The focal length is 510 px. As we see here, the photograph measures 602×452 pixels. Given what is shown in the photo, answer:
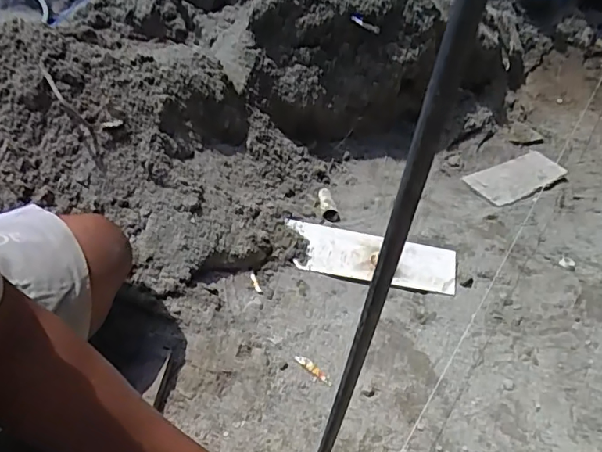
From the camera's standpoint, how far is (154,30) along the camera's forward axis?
4.077ft

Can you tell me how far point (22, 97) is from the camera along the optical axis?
0.755 meters

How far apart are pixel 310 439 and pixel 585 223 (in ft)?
2.464

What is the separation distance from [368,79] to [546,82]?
660 mm

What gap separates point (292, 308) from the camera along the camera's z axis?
2.641 ft

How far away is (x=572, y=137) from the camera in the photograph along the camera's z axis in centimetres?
127.1

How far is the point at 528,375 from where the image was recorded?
76.9 cm

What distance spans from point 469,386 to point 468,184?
0.497 metres

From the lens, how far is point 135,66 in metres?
0.833

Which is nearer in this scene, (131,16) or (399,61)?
(399,61)

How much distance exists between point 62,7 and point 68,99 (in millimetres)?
1192

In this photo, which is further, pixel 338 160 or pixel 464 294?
pixel 338 160

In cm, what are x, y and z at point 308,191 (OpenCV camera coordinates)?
(1.5, -6.9, 101.3)

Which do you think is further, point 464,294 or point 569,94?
point 569,94

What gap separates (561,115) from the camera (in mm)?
1354

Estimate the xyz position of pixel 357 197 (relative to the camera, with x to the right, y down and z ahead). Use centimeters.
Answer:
(11.5, -5.8, 104.0)

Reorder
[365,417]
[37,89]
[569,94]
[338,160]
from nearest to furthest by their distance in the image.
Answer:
[365,417]
[37,89]
[338,160]
[569,94]

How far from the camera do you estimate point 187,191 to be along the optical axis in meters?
0.795

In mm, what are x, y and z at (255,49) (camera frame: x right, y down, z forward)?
(-88, -340, 989)

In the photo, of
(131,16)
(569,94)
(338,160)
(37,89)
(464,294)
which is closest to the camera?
(37,89)

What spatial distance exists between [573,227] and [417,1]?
1.815ft

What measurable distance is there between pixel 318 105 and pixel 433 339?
1.706ft

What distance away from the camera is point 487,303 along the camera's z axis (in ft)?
2.787
